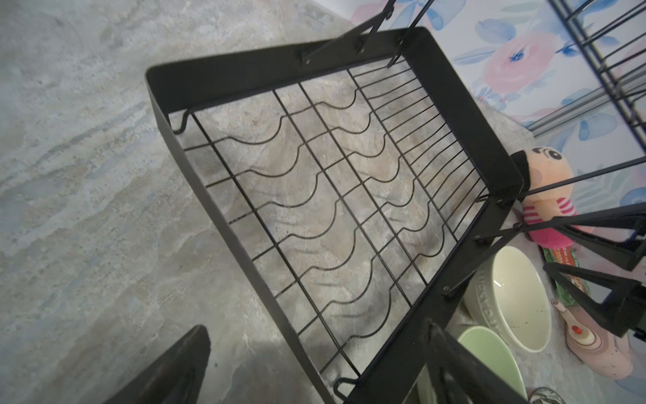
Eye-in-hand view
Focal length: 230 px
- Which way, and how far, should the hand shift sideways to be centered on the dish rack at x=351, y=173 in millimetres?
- 41 mm to the right
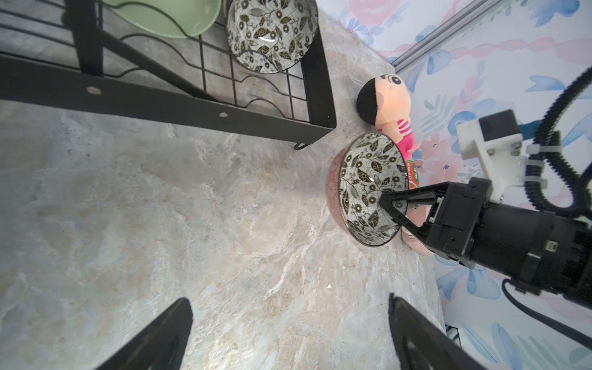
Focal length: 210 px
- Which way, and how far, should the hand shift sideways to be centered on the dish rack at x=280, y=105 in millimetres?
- 18 mm to the left
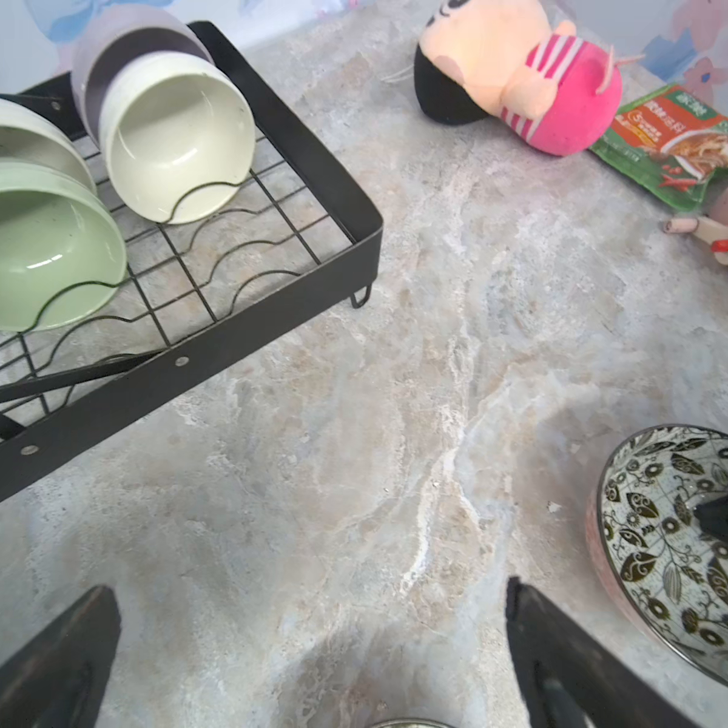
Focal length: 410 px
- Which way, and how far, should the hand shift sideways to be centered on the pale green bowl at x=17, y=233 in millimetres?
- 210 mm to the left
